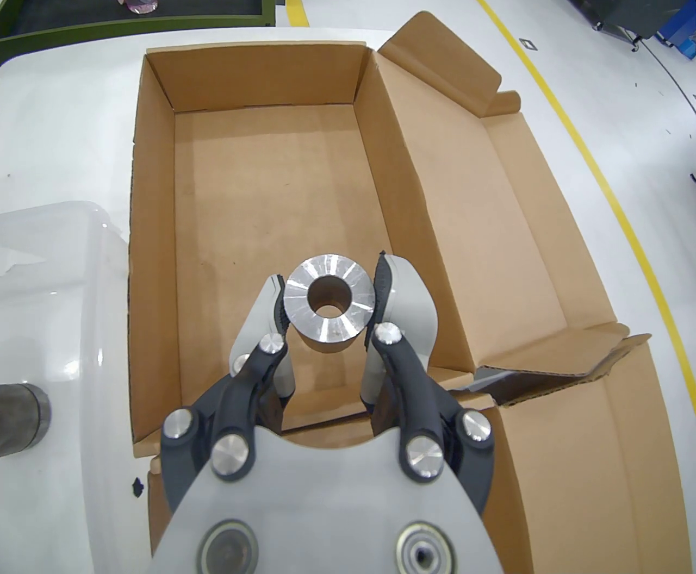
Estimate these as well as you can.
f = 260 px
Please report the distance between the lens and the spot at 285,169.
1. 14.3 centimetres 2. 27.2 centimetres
2.
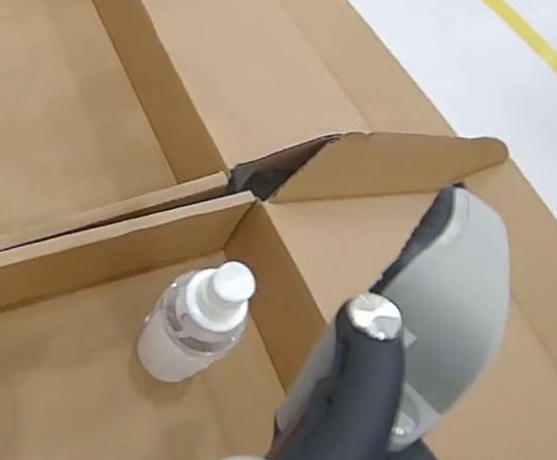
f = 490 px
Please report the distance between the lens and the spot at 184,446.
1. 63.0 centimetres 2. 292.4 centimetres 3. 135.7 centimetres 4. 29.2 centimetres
4.
